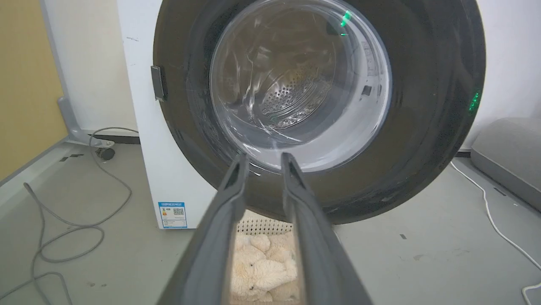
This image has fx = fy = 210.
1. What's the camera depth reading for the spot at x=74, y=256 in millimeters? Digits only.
546
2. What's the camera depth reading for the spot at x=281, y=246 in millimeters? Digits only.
522
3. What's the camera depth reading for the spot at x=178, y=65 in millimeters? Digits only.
364
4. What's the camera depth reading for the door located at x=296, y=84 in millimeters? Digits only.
482
